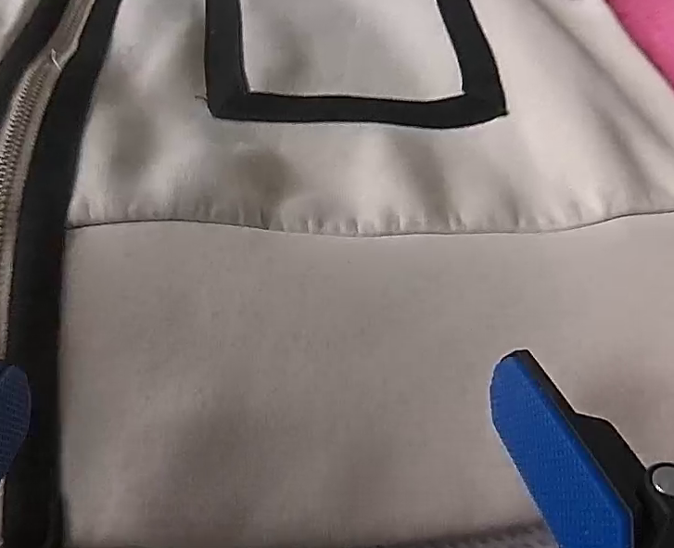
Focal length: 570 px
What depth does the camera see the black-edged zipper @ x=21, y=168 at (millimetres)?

149mm.

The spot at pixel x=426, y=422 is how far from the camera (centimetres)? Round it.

14cm.

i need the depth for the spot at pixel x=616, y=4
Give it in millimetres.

296mm.

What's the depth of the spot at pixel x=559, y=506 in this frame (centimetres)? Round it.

8cm.

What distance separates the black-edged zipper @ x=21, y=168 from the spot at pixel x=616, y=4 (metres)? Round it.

0.34m.

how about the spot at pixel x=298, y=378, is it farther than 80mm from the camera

Yes.

